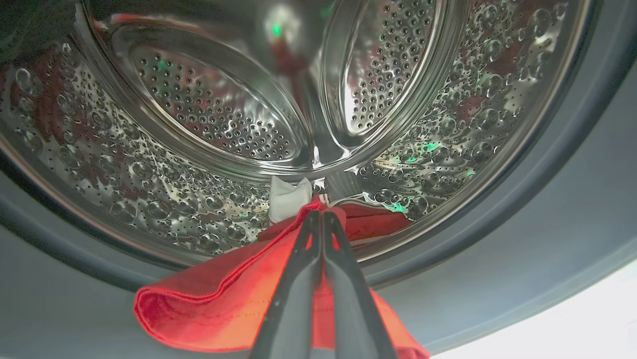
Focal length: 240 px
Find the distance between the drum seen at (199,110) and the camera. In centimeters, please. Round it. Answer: It's 40cm away.
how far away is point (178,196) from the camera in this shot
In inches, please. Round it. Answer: 14in, roughly.
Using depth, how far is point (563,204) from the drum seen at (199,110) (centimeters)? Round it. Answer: It's about 45cm.
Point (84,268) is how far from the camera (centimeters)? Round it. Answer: Roughly 14cm from the viewpoint.
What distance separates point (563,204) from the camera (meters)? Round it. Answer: Maybe 0.14m.
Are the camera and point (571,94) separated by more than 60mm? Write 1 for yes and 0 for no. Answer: 1
